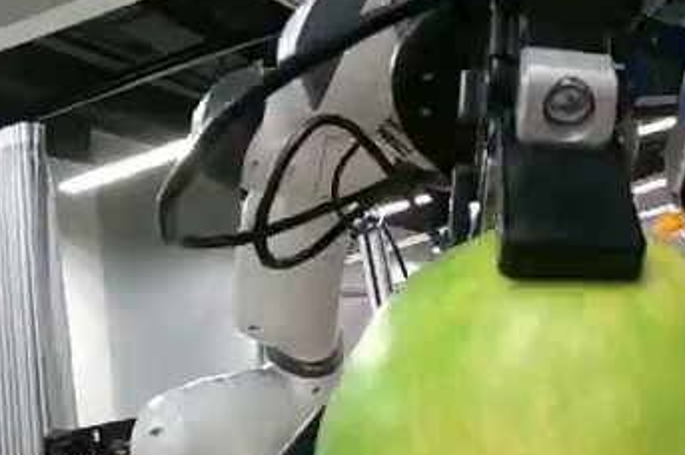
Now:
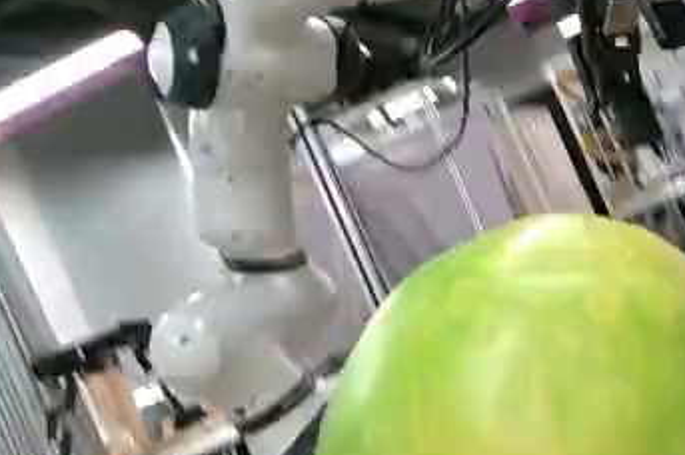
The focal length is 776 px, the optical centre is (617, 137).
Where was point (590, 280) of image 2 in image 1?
moved
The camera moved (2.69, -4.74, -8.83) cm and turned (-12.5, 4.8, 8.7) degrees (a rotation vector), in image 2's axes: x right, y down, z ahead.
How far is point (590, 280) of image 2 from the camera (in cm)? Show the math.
Match in image 1: it moved, so can't triangulate
Estimated depth: about 11.4 cm
